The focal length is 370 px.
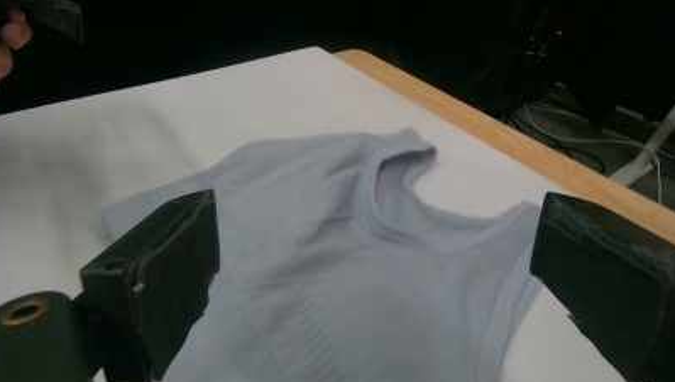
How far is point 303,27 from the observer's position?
107.2 cm

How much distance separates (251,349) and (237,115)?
0.32m

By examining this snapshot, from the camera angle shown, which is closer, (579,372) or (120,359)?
(120,359)

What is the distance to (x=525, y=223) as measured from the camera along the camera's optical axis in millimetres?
316

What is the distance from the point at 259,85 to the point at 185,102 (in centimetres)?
10.8

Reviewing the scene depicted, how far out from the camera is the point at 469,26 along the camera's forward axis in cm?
139.1

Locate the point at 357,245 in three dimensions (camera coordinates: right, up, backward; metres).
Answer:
(0.016, -0.043, -0.288)

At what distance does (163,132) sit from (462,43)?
4.380 feet

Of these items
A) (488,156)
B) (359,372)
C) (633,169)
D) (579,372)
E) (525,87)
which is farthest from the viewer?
(525,87)

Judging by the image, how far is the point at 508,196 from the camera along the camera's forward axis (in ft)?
1.25

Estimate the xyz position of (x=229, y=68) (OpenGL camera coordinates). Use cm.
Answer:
(-16.8, 19.1, -56.9)

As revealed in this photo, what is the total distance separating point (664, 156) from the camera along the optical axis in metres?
1.62

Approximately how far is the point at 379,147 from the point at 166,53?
2.142 ft

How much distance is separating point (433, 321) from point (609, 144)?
72.76 inches

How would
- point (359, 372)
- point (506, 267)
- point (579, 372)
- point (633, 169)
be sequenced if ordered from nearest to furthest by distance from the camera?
1. point (359, 372)
2. point (579, 372)
3. point (506, 267)
4. point (633, 169)

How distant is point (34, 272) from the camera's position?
0.28 meters

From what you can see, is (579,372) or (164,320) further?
(579,372)

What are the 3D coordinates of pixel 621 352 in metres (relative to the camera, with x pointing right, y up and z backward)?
(0.052, -0.030, -0.067)

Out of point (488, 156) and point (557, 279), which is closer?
point (557, 279)

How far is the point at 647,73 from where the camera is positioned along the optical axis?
1648 mm

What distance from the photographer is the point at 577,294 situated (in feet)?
0.25

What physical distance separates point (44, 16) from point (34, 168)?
0.576 ft

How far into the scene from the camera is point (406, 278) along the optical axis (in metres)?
0.27
